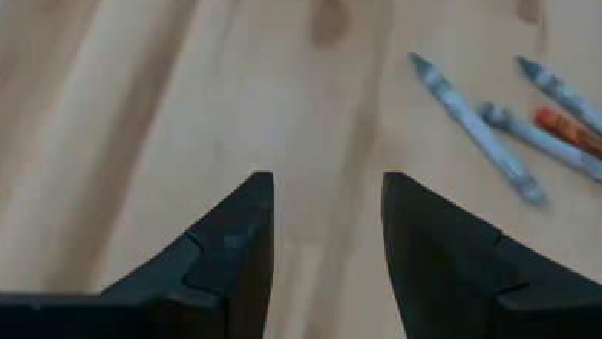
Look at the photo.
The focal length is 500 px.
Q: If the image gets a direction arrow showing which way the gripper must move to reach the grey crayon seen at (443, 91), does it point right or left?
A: right
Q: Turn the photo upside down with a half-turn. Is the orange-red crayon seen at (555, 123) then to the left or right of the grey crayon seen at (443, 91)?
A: left
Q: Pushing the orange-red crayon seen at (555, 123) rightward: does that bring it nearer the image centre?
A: no
